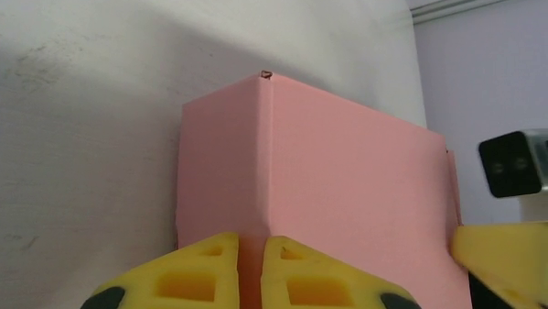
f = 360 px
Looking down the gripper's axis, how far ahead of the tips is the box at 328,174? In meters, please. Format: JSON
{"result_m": 0.034}
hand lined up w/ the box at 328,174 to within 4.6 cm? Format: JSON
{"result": true}
